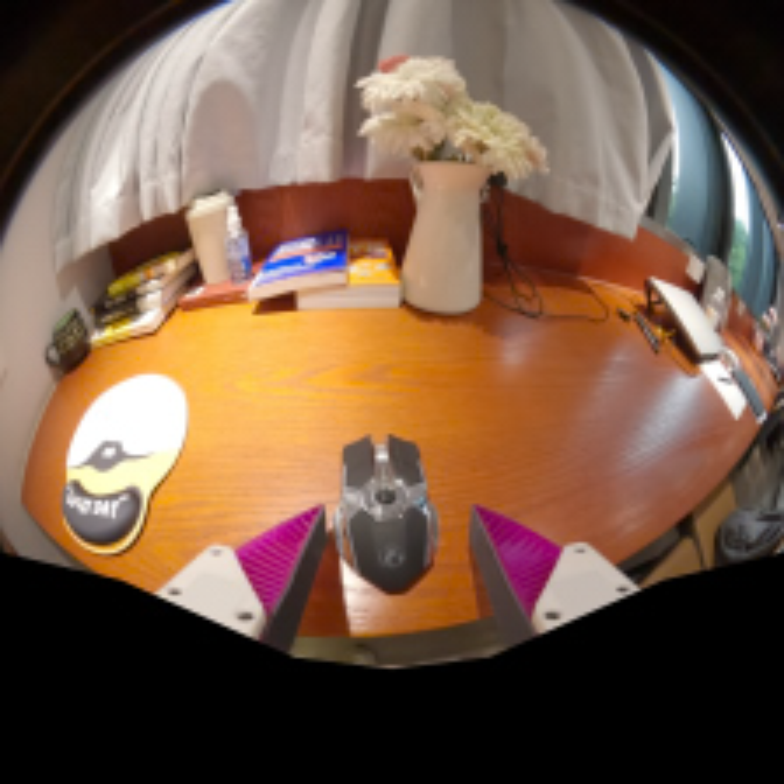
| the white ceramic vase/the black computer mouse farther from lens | the white ceramic vase |
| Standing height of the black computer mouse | 38 mm |
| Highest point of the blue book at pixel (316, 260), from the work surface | 63 mm |
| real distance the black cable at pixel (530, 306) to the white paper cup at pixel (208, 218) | 559 mm |
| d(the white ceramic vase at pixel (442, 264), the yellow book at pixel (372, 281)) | 102 mm |
